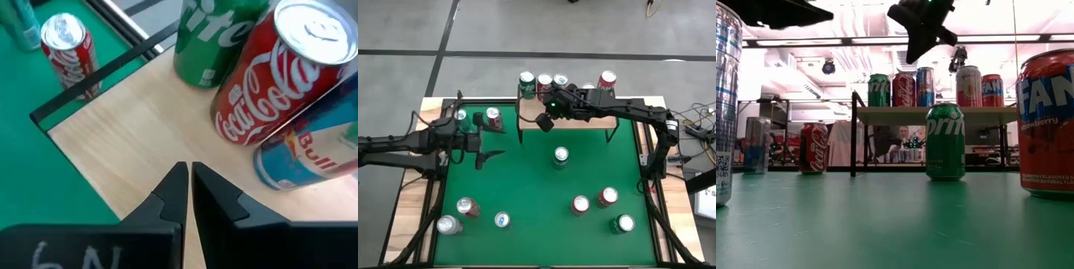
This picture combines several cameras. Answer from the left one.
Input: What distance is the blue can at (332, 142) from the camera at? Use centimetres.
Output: 14.4 cm
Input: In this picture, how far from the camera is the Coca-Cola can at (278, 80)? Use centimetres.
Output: 14.9 cm
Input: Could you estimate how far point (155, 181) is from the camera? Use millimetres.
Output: 216 mm
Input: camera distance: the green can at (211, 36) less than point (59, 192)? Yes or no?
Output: yes
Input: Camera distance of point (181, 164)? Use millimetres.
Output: 102 mm
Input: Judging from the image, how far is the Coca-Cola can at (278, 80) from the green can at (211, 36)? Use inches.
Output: 2.6 in
